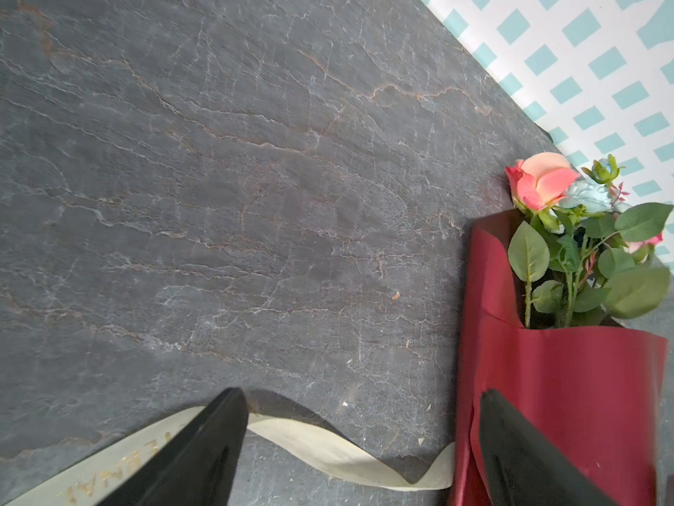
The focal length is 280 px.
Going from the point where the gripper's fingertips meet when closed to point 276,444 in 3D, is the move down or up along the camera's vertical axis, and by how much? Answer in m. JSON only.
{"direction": "down", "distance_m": 0.070}

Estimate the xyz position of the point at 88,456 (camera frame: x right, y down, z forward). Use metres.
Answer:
(-0.127, 0.097, 0.161)

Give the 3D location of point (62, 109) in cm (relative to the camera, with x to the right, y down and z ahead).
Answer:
(-16.4, -8.1, 18.2)

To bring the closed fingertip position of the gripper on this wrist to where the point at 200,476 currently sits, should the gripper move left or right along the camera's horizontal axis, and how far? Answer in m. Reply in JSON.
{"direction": "left", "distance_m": 0.043}

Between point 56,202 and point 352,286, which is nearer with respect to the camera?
point 56,202

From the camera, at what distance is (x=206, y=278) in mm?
196

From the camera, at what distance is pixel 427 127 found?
30.3 cm

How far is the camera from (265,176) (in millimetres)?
223

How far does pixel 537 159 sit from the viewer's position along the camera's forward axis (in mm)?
304

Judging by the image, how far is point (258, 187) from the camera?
0.719 ft

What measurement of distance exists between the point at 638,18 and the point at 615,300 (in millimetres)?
308

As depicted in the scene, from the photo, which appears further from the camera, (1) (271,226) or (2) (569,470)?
(1) (271,226)

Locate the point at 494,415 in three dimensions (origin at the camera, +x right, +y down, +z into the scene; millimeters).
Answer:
(47, 45, 81)

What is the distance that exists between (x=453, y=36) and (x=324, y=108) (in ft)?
0.790

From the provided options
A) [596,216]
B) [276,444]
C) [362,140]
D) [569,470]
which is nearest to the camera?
[569,470]

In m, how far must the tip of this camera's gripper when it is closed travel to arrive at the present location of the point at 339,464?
0.145

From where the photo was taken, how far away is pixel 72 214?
17.5 cm

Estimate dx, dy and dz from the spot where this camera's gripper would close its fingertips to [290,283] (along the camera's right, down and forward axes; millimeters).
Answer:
(-41, -27, 121)

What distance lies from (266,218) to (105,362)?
0.120m

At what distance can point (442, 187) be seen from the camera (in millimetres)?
296

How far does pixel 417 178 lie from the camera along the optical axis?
0.285 metres

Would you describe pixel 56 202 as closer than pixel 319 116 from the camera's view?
Yes

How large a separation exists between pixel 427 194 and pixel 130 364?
267mm

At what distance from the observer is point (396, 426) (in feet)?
0.750

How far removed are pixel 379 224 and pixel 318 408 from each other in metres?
0.147

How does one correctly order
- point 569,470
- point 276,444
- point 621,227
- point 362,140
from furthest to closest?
1. point 621,227
2. point 362,140
3. point 276,444
4. point 569,470

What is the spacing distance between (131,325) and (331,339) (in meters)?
0.126
